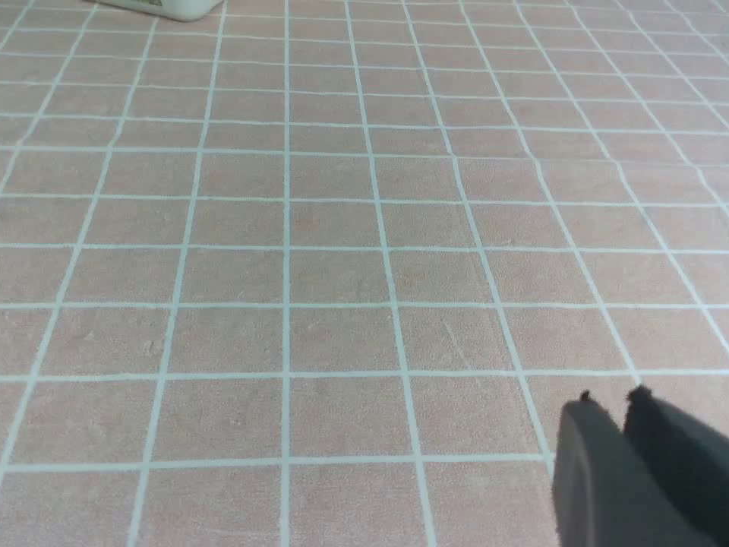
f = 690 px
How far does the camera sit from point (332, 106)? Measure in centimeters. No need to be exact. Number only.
44
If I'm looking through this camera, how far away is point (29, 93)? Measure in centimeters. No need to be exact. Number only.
42
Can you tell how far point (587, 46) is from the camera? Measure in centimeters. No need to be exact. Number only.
53
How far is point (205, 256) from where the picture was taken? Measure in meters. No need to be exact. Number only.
0.32
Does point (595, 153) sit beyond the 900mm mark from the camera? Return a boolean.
False
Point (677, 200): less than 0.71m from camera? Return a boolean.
True
